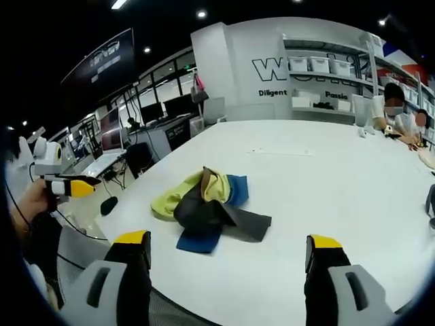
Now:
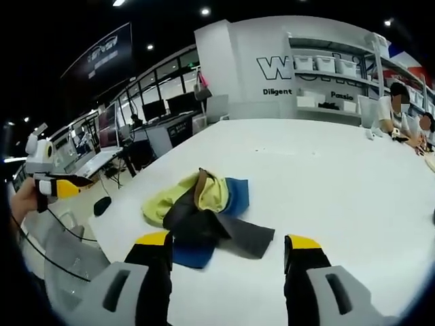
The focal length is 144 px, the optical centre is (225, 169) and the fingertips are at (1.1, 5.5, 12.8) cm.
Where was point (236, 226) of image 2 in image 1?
[239, 214]
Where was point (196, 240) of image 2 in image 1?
[203, 229]
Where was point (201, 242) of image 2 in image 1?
[208, 230]
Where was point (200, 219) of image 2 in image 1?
[207, 209]
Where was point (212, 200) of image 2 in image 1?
[216, 193]
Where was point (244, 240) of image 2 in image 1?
[246, 227]
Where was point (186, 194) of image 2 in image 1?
[192, 190]
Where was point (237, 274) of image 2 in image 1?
[241, 256]
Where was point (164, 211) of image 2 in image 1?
[173, 206]
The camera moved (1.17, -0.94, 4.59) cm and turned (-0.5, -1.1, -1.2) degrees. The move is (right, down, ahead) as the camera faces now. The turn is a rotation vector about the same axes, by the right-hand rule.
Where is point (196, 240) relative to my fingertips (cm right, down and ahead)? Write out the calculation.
Same point in image 1: (203, 229)
Lens distortion: too large to triangulate
Estimated depth: about 24.0 cm
Right of the camera: about -5.4 cm
Down from the camera: about 13.3 cm
From the fingertips = (right, down, depth) - fingertips = (-5.4, 13.3, 24.0) - (1.1, 5.5, 12.8) = (-6.5, 7.8, 11.2) cm
Between the fingers? no
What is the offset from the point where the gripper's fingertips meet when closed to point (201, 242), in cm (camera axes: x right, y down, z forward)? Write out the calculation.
Same point in image 1: (208, 230)
Lens distortion: too large to triangulate
Estimated depth: about 24.6 cm
Right of the camera: about -4.6 cm
Down from the camera: about 14.0 cm
From the fingertips = (right, down, depth) - fingertips = (-4.6, 14.0, 24.6) - (1.1, 5.5, 12.8) = (-5.7, 8.5, 11.8) cm
Between the fingers? no
